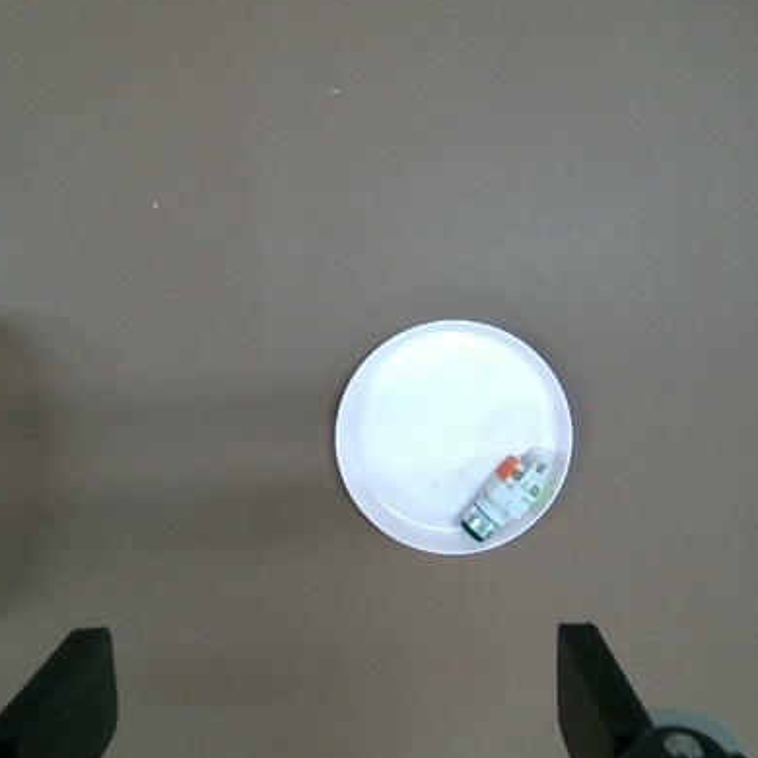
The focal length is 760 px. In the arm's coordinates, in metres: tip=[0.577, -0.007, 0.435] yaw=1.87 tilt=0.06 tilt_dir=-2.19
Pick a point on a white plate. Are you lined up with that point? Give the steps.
White plate: pixel (451, 397)
Where the gripper would land: (388, 405)
Error right in the picture ≈ 0.050 m
Error up in the picture ≈ 0.007 m
Picture right, in the arm's axes = (cos(yaw), sin(yaw)) = (cos(1.87), sin(1.87)) = (-0.295, 0.956)
Picture up, in the arm's axes = (-sin(yaw), cos(yaw)) = (-0.956, -0.295)
Move = error right · picture right + error up · picture up = 0.050 · (-0.295, 0.956) + 0.007 · (-0.956, -0.295) = (-0.021, 0.046) m
Goal = tip + move = (0.577, -0.007) + (-0.021, 0.046) = (0.556, 0.039) m
Length of the move = √((-0.021)² + 0.046²) = 0.051 m
Lined up (within 0.02 m)? 0.051 ≥ 0.02, so no
